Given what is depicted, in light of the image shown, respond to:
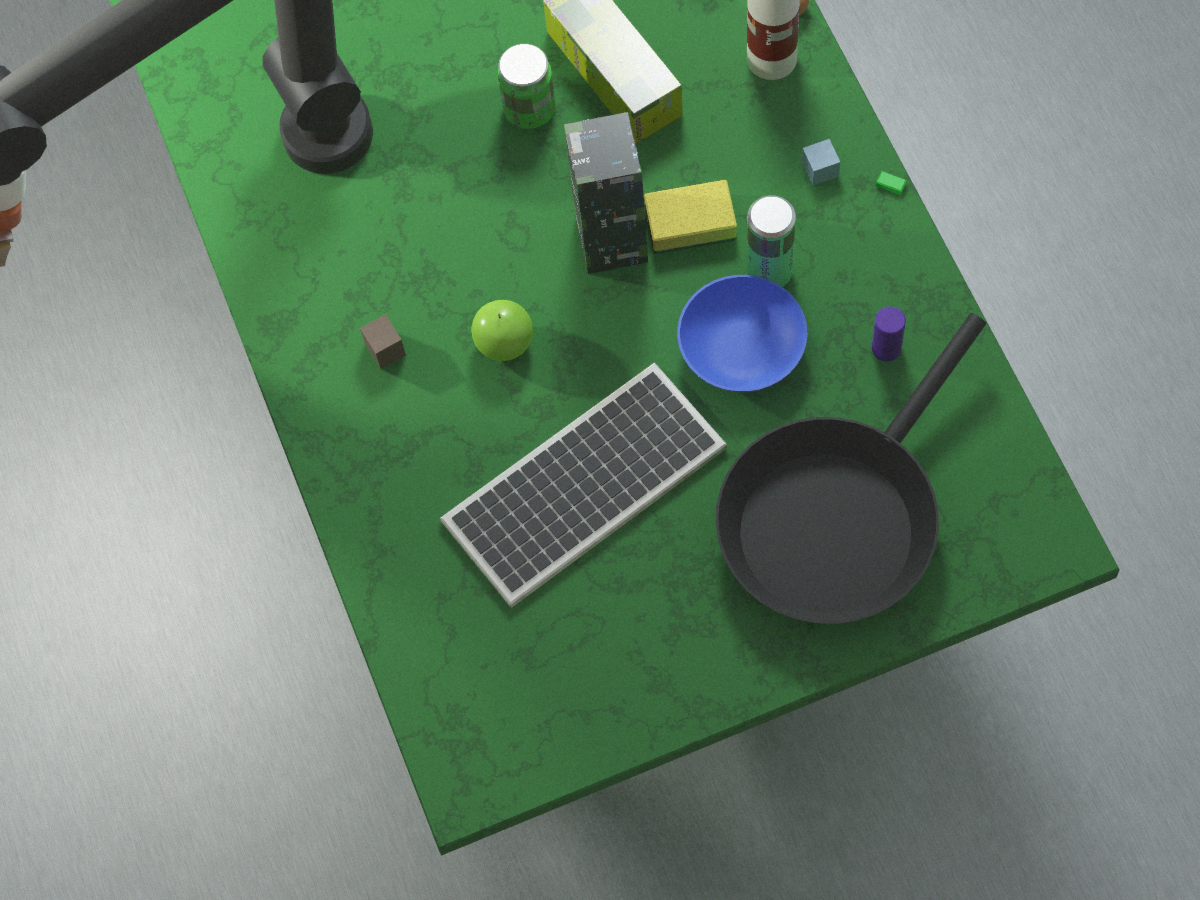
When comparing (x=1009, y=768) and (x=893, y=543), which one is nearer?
(x=893, y=543)

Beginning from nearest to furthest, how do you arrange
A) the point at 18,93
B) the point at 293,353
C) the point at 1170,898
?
the point at 18,93 → the point at 293,353 → the point at 1170,898

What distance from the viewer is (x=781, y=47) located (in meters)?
2.787

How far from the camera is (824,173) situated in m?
2.772

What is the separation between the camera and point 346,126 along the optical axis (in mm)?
2803

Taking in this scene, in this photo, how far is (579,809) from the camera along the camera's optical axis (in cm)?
312.4

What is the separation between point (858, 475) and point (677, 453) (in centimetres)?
20.1

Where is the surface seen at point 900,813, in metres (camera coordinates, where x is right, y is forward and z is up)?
(0.390, 3.100, -0.471)

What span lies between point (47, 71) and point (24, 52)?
48.22 inches

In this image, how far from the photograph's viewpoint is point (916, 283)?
273.1 centimetres

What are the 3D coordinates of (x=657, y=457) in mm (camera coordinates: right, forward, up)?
(64, 2643, -8)

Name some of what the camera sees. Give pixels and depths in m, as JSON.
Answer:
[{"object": "sponge", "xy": [690, 217], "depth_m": 2.741}, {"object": "keyboard", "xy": [583, 484], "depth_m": 2.635}]

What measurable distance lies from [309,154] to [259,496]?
680 millimetres

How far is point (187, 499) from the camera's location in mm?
3328

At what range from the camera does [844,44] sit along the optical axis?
3568mm

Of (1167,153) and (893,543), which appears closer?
(893,543)

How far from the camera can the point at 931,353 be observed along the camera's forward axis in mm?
2695

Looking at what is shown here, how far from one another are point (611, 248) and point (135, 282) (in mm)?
1023
